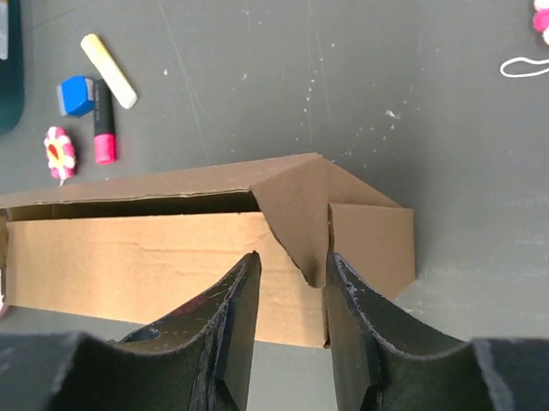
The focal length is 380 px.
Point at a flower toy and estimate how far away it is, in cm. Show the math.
Location: (60, 150)
Endpoints: (55, 127), (65, 179)
Span in the image = sqrt((65 - 55)^2 + (179 - 127)^2) = 53 px
True span ≈ 6.9 cm
Depth = focal length * true span / span in the image = 380 * 6.9 / 53 = 49.5 cm
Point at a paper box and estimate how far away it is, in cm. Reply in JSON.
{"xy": [123, 248], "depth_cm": 21.3}
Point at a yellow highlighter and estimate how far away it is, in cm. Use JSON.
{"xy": [93, 46], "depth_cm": 47.4}
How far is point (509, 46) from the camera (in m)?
0.286
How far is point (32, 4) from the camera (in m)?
0.558
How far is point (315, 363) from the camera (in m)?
0.362
